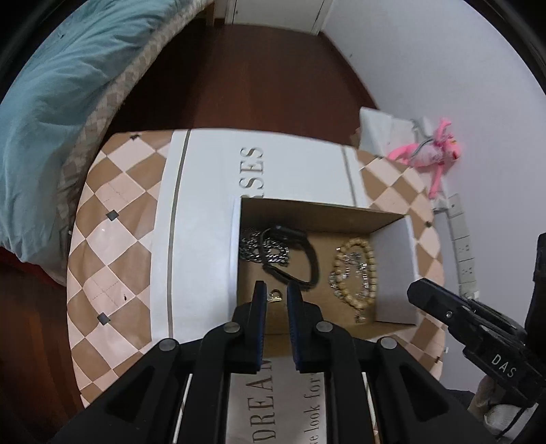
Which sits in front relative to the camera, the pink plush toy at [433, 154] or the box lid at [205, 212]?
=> The box lid.
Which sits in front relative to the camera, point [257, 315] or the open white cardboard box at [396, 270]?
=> Point [257, 315].
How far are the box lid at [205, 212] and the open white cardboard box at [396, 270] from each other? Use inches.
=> 8.9 in.
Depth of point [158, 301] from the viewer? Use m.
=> 0.186 m.
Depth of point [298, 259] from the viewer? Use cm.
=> 22.9 cm.
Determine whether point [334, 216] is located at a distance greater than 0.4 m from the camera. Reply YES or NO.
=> NO.
